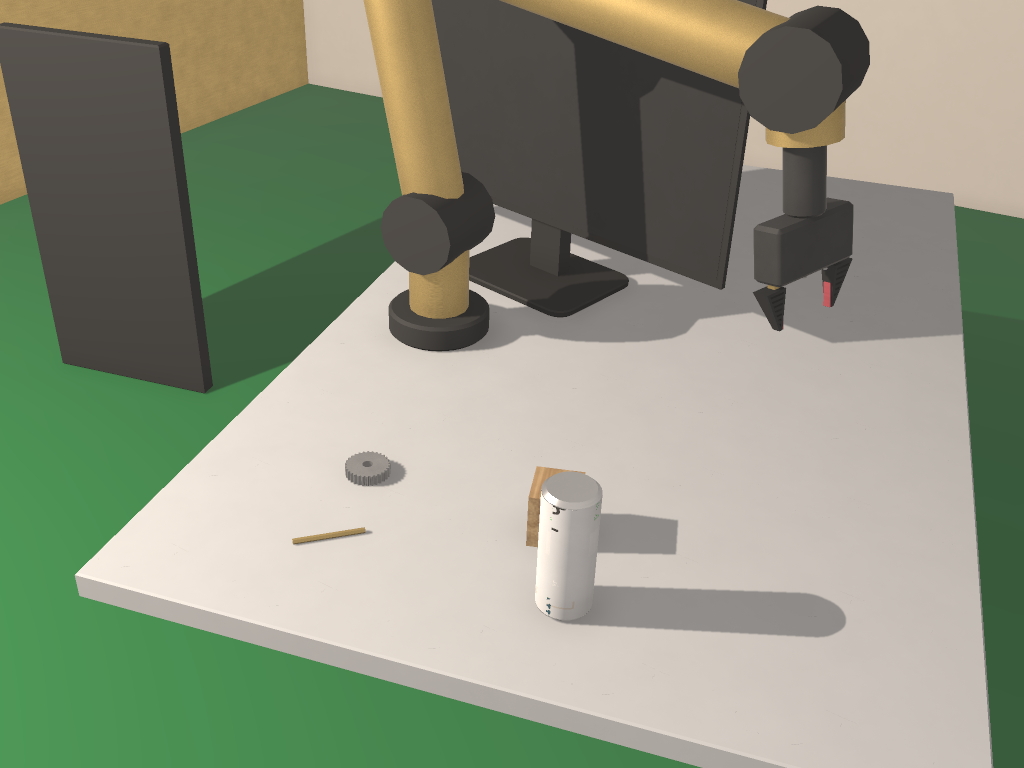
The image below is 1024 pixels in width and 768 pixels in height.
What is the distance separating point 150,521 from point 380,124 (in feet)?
10.806

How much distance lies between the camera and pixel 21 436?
2304mm

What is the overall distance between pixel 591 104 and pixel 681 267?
24.3 centimetres

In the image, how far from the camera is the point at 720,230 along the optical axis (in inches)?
53.16

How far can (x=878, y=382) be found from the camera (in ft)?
4.504

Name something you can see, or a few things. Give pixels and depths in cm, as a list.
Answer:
- can [567,545]: 93.7 cm

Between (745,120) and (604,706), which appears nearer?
(604,706)

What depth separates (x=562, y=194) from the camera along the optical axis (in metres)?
1.507

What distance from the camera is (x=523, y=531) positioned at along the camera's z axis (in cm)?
109.5

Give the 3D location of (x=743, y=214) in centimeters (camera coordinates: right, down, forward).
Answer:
(39.2, -28.7, 184.2)

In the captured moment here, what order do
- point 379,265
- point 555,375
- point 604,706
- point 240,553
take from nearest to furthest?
point 604,706, point 240,553, point 555,375, point 379,265

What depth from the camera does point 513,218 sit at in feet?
5.886

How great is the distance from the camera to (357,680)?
1.747m

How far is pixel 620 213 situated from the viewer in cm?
144.9

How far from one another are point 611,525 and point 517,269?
0.592m

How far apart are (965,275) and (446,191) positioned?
90.79 inches

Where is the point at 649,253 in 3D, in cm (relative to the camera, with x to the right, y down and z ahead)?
(18.2, -17.3, 144.1)

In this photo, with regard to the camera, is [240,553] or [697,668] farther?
[240,553]
